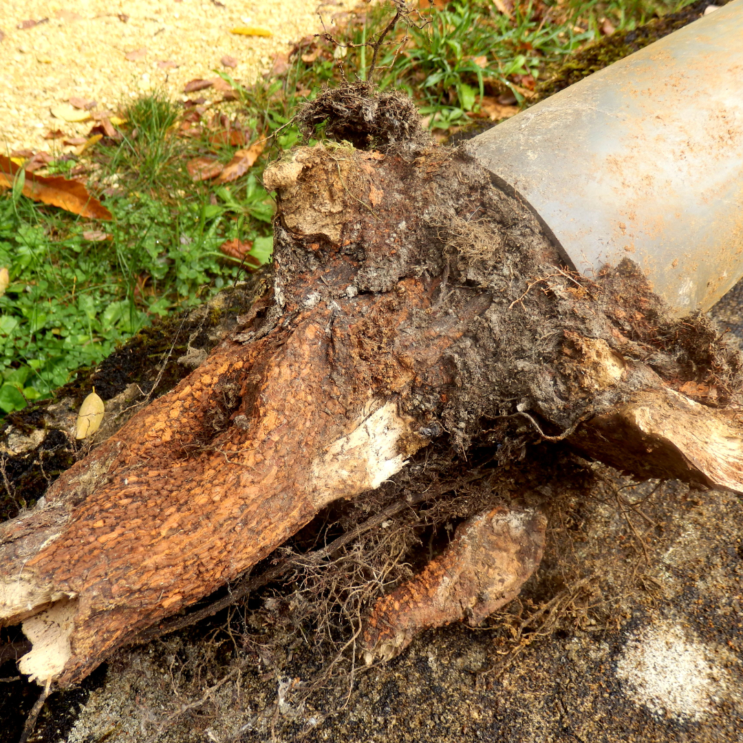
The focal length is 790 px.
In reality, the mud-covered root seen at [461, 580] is 1.9 in wide.
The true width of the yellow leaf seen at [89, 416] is 0.7 in.
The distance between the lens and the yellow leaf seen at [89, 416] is 24.2 in.
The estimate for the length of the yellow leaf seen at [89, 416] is 1.6 in.
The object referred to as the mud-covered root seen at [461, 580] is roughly 5.7 in long.
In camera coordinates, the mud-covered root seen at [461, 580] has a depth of 20.1 in.
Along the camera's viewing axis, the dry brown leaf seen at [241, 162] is 33.5 in out.
